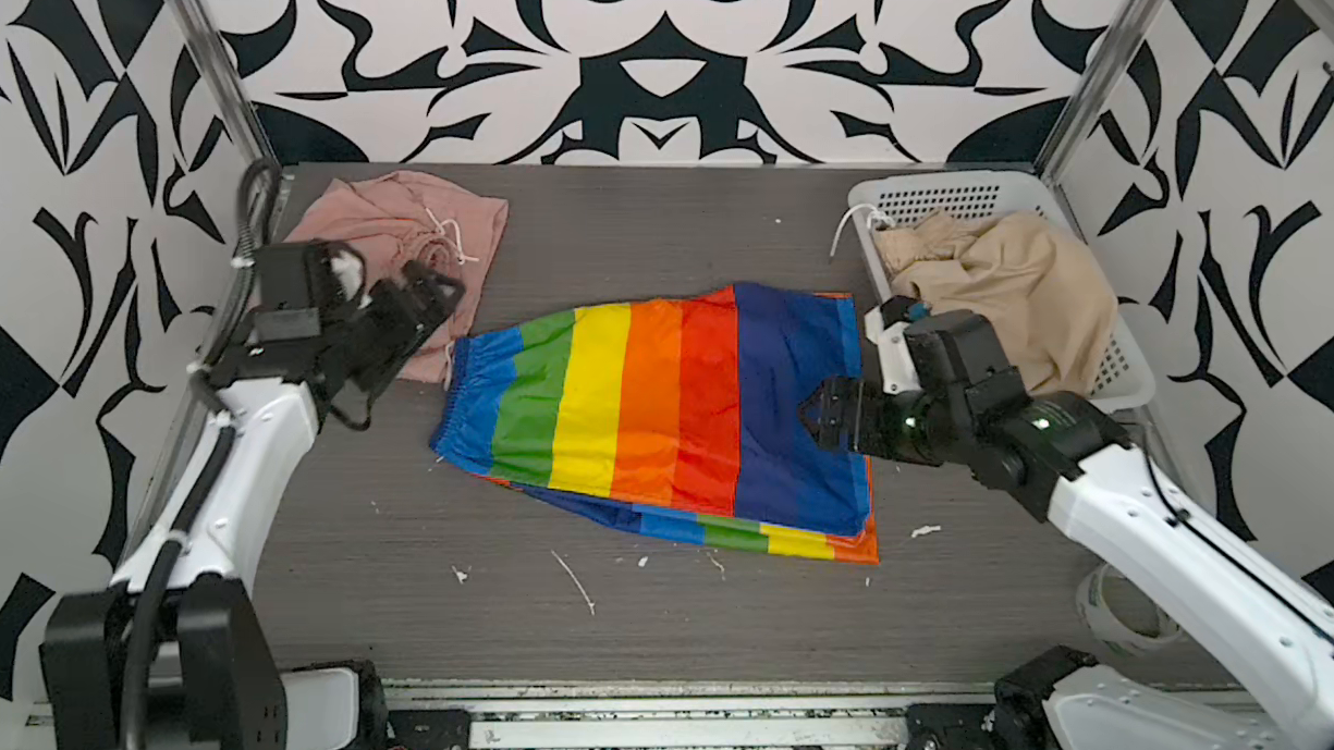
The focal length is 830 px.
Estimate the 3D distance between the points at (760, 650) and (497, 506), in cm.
31.4
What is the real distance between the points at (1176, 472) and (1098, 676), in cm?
45.8
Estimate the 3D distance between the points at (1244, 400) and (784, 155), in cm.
65.6
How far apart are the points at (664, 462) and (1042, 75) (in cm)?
77.7
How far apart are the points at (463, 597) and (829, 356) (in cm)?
49.6
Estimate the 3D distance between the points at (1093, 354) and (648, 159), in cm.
65.4
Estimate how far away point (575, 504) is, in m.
0.89
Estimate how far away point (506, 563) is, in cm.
87.1
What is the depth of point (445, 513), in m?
0.92
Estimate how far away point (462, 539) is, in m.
0.89
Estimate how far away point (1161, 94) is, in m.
1.04
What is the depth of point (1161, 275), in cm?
103.7
